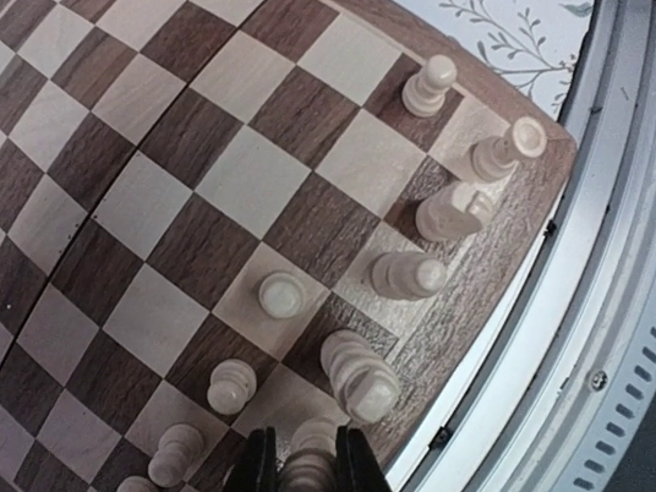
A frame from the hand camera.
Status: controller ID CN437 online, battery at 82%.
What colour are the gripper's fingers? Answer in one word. Black
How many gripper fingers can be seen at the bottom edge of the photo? Two gripper fingers can be seen.
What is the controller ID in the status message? CN437
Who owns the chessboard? Can't tell from the photo.
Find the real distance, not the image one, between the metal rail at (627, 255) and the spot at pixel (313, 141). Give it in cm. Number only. 17
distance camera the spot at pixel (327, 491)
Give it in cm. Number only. 7
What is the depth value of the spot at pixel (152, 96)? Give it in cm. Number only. 14
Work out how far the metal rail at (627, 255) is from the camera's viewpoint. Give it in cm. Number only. 18
